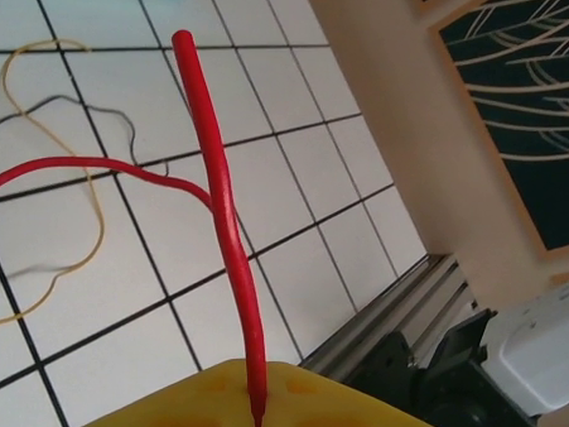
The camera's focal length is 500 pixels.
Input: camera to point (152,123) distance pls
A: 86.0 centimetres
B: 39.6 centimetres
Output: B
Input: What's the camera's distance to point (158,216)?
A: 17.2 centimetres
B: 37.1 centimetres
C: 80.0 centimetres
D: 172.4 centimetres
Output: B
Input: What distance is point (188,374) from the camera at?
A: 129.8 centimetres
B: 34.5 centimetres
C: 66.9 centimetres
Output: B
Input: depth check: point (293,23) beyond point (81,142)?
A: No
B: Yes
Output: B
